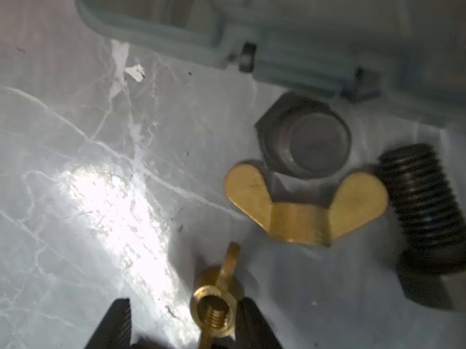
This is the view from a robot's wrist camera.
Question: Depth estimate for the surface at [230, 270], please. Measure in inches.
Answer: 4.6 inches

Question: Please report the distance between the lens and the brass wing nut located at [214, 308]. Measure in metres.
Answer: 0.114 metres

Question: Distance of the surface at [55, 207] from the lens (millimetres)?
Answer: 122 millimetres

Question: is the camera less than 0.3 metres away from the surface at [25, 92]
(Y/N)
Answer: Y

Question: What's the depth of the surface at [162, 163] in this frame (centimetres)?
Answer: 11.6 centimetres

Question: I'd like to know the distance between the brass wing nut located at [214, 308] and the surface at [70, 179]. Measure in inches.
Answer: 2.8 inches

